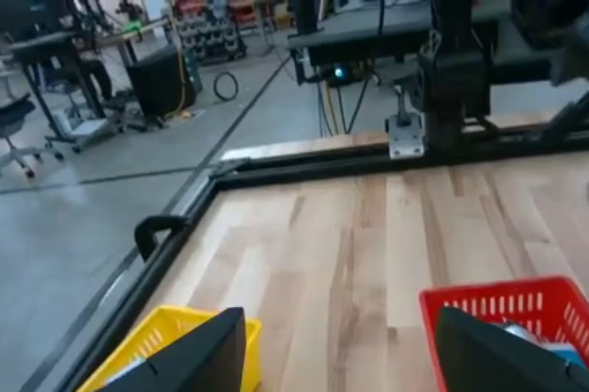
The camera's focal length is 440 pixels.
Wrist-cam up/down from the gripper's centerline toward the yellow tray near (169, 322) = down
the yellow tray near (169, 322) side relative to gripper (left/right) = left
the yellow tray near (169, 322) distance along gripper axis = 25.1 cm
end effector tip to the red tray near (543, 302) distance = 28.2 cm
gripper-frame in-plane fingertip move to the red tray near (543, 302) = right by 17.2 cm; down by 9.8 cm
